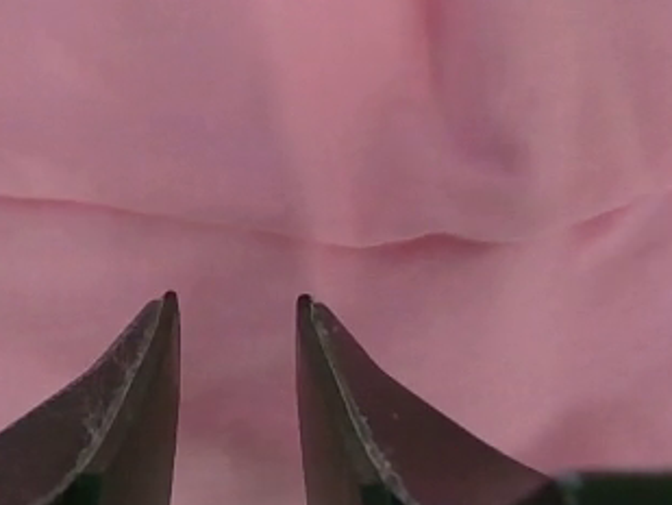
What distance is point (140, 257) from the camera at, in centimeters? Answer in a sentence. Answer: The z-distance from the camera to point (140, 257) is 16.1 cm.
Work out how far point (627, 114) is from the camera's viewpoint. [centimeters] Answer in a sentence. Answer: The image puts point (627, 114) at a depth of 15.5 cm.
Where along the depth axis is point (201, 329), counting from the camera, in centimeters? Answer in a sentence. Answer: In this image, the depth of point (201, 329) is roughly 16.4 cm.
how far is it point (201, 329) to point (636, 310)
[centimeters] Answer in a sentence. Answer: The actual distance between point (201, 329) and point (636, 310) is close to 8.2 cm.
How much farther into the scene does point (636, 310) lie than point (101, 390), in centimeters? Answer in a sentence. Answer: The depth gap between point (101, 390) and the farther point (636, 310) is 6.5 cm.
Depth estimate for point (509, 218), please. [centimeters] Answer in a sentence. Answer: The image puts point (509, 218) at a depth of 15.8 cm.
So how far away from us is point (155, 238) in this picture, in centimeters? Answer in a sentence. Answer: Point (155, 238) has a depth from the camera of 16.1 cm.
